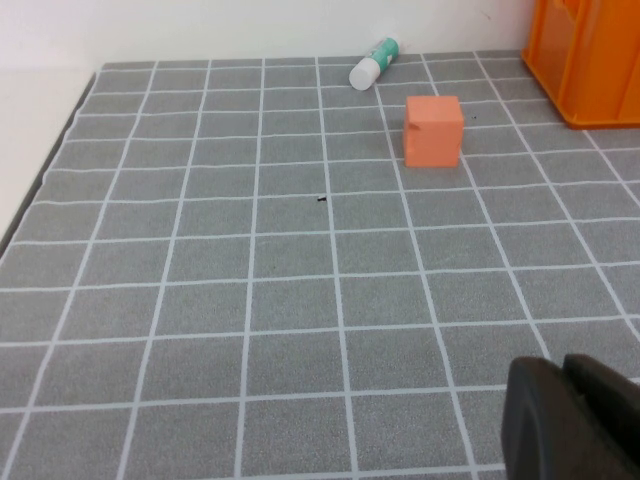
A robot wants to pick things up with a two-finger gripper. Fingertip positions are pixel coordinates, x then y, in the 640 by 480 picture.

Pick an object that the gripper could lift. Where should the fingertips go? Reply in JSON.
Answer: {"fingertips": [[388, 145], [470, 143]]}

